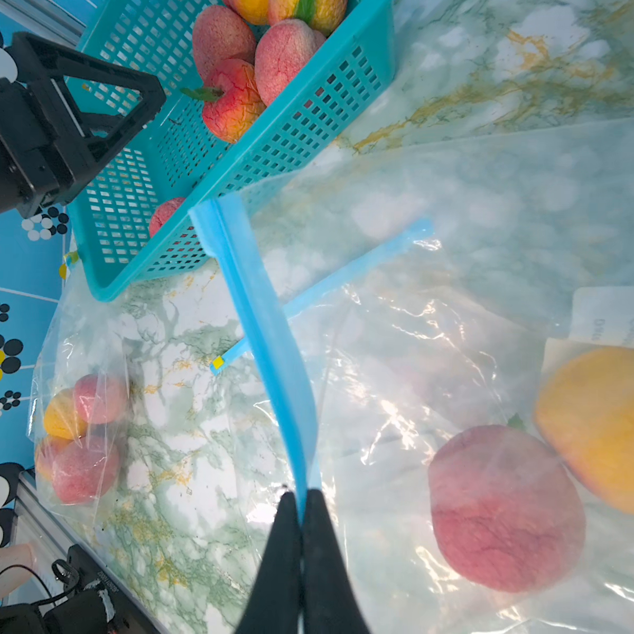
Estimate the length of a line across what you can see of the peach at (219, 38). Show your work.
True span ~ 5.7 cm
Opposite edges: (192, 51), (248, 26)
Span in the image = sqrt((248 - 192)**2 + (51 - 26)**2) = 61 px
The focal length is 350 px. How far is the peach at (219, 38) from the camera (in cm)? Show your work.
Distance = focal length * true span / span in the image = 350 * 5.7 / 61 = 32.7 cm
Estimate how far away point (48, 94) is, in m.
0.18
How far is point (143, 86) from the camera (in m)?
0.22
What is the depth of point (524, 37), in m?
0.24
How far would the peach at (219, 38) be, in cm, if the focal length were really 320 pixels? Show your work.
Distance = focal length * true span / span in the image = 320 * 5.7 / 61 = 29.9 cm
